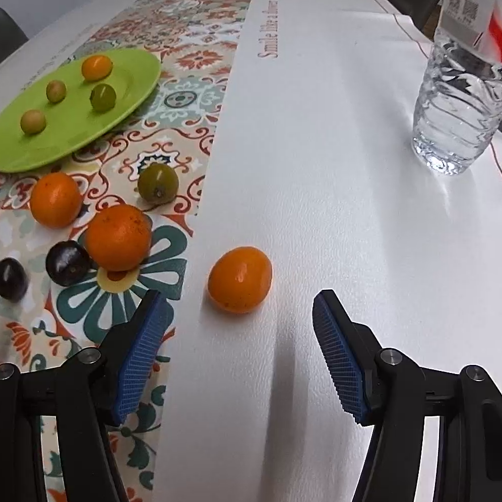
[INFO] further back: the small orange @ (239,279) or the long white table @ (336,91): the long white table
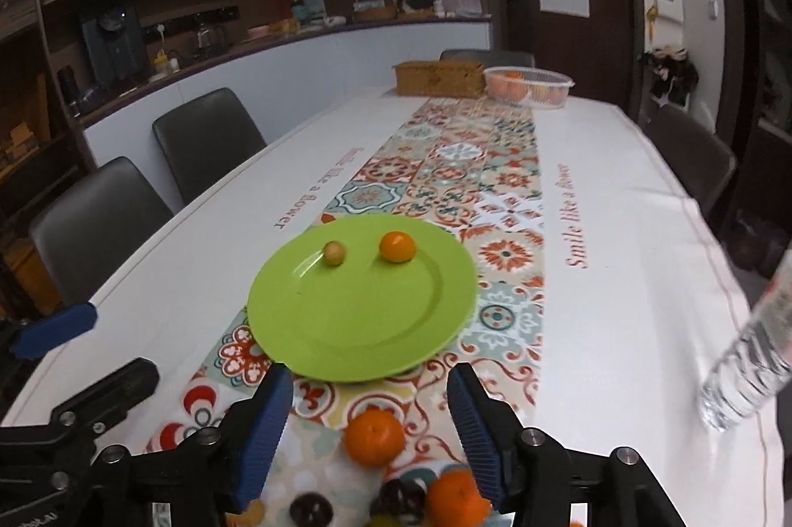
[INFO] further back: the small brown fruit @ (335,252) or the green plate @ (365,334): the small brown fruit
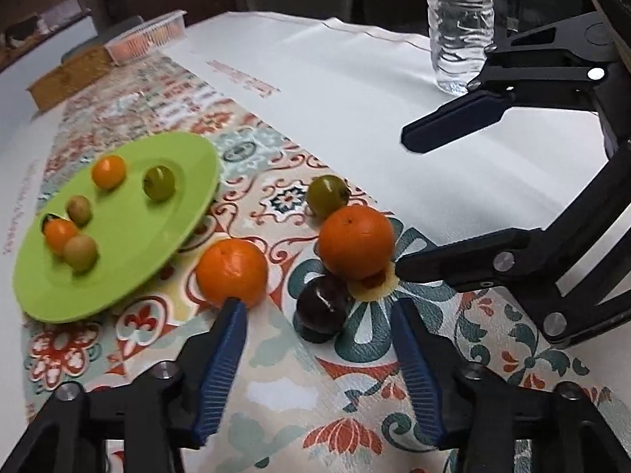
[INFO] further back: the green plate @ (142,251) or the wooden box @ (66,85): the wooden box
